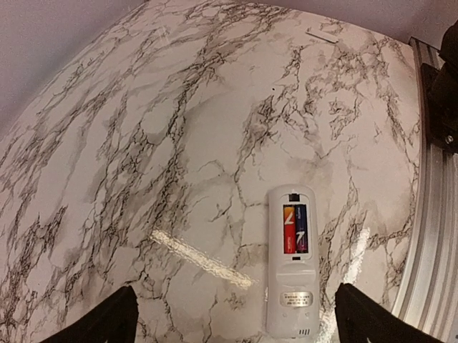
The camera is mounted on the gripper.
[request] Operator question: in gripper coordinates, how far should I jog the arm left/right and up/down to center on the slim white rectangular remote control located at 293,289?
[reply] 4.8cm to the right and 7.1cm down
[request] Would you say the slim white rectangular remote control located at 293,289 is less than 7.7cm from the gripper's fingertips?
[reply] no
